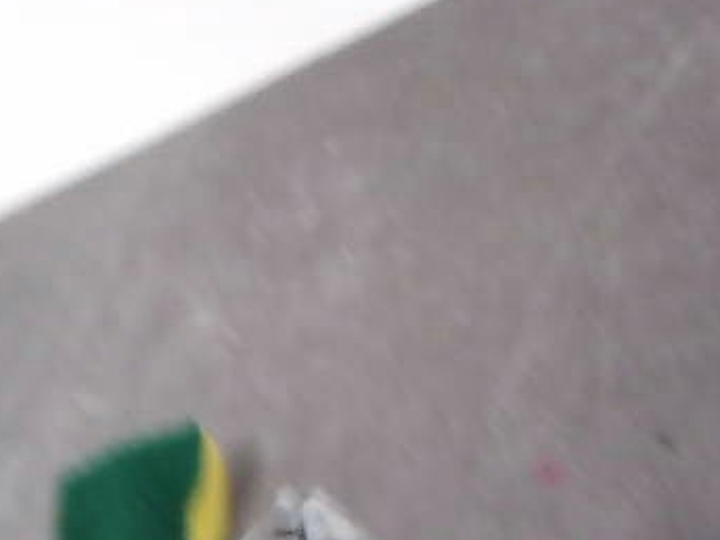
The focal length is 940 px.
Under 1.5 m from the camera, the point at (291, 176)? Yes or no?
Yes
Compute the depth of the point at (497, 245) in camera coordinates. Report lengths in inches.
Roughly 16.9 in
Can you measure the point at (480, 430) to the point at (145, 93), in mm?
Roughly 543 mm
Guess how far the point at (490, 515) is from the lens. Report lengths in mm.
Roughly 303 mm
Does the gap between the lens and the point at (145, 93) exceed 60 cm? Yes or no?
Yes
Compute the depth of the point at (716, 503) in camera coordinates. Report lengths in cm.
Roughly 27.2 cm
